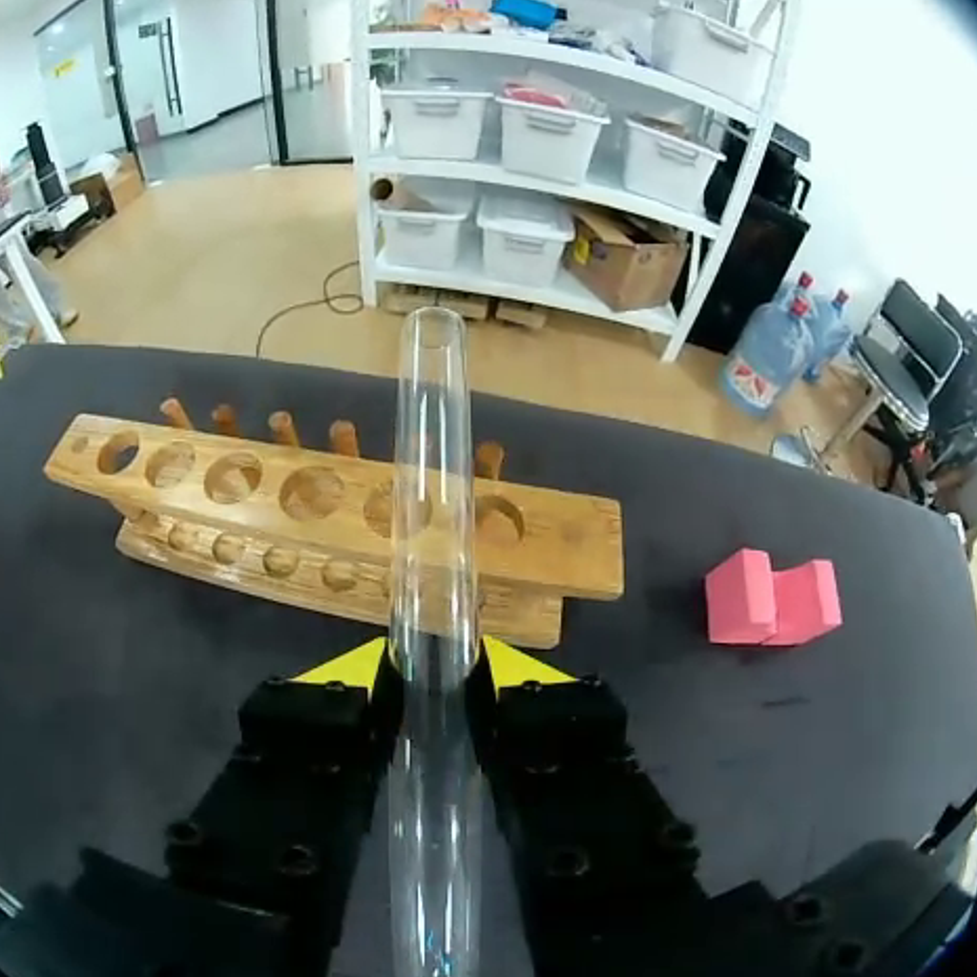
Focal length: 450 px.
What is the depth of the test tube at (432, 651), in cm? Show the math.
Actual size: about 2.2 cm
Edges: (387, 651), (480, 651)
Size in the image = 480 - 387 = 93 px
Distance from the camera = focal length * actual size / size in the image = 450 * 2.2 / 93 = 10.6 cm
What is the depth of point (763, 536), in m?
0.24
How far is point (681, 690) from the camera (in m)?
0.19
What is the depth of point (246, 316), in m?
1.54
